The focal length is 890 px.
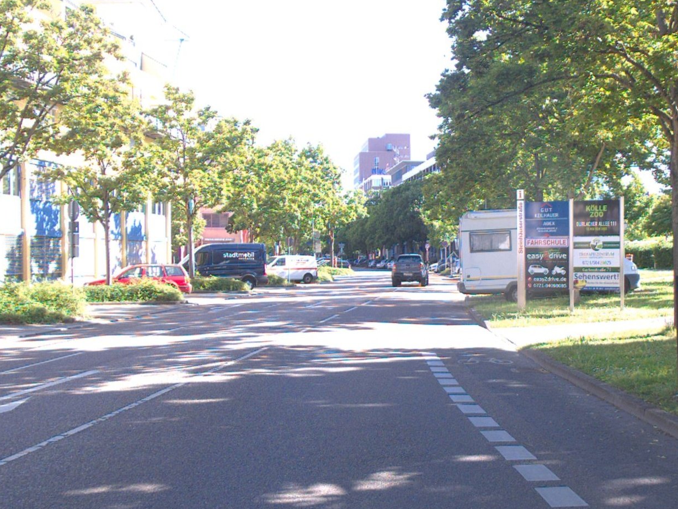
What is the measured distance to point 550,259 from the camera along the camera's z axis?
23521 millimetres

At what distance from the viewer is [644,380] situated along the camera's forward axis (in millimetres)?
10252

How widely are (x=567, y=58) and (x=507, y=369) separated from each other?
549cm

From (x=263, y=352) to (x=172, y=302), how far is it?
2023cm

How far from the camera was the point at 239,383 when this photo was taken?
11295mm

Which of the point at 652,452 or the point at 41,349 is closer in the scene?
the point at 652,452

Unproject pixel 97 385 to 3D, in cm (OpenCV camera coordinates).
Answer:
(-310, 161, 1172)

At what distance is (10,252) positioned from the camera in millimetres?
41370

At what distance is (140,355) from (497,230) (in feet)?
50.6

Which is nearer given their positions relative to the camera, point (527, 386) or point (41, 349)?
point (527, 386)

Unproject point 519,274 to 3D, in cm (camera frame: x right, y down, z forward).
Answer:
(488, 51, 2382)

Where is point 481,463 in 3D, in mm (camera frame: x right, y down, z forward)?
(1127, 1571, 6964)

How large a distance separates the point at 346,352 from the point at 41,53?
1311cm

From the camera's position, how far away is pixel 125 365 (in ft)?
46.6

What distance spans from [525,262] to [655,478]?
58.0 feet

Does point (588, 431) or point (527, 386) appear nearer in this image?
point (588, 431)

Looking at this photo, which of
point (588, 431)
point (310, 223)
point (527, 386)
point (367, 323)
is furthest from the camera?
point (310, 223)

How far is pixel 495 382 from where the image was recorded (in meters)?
11.4

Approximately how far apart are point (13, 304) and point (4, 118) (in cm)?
618

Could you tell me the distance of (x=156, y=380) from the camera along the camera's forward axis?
12.0 m

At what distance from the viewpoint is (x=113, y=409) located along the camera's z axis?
31.6 feet

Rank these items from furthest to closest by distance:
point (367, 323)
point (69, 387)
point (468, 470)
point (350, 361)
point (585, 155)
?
point (585, 155)
point (367, 323)
point (350, 361)
point (69, 387)
point (468, 470)

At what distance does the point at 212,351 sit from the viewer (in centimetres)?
1582
